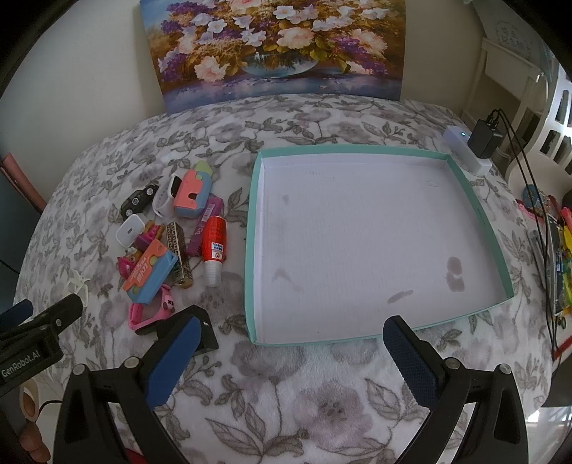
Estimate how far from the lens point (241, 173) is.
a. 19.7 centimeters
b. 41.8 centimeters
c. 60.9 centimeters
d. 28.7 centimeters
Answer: d
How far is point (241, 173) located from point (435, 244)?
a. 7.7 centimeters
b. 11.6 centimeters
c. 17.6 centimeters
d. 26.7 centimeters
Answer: d
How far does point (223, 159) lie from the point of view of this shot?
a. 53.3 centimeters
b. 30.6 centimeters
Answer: b
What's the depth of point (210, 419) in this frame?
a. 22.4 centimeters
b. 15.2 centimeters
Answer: b
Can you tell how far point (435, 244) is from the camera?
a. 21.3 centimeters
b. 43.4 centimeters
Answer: a
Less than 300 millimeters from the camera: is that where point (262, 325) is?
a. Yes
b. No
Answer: a
